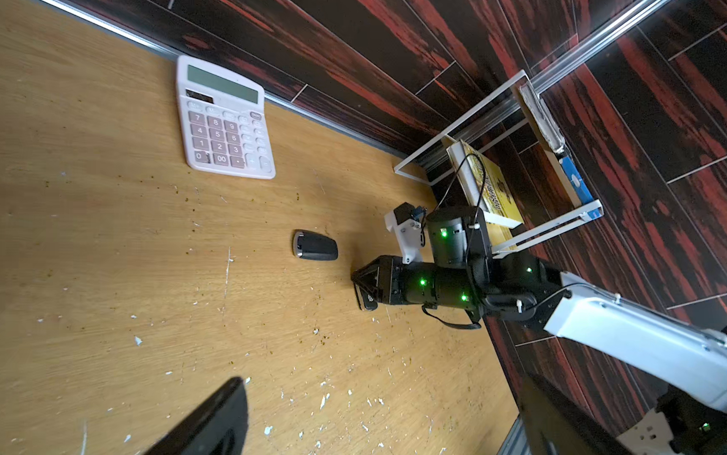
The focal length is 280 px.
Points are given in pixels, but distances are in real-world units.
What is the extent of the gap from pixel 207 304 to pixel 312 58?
427 mm

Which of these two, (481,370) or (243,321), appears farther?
(481,370)

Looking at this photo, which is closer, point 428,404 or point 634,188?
point 428,404

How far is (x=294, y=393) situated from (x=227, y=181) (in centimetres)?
27.2

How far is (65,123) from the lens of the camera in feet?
1.002

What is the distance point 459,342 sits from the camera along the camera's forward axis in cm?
65.3

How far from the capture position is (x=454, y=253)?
33.0 centimetres

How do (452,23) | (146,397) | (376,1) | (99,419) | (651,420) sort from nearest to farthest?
1. (99,419)
2. (146,397)
3. (651,420)
4. (376,1)
5. (452,23)

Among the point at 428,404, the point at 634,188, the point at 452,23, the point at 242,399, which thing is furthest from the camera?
the point at 634,188

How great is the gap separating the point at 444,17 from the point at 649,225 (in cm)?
61.1

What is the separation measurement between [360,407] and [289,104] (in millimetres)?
540

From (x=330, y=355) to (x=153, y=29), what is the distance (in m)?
0.498

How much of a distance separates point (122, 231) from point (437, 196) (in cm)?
79.1

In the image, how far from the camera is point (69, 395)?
0.230 meters

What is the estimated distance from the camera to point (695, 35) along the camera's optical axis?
57.3cm

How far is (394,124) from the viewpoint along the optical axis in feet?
2.512

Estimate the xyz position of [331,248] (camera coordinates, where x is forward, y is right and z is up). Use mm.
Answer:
(467, -49, -33)

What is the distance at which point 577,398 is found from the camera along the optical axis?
0.648m

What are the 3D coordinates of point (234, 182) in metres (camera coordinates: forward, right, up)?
(0.411, -0.178, 0.058)

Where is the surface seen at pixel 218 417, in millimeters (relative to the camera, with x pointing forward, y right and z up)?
(86, -42, -52)

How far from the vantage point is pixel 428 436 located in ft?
1.517

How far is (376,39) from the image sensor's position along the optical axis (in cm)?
52.3

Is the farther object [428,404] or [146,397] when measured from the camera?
[428,404]
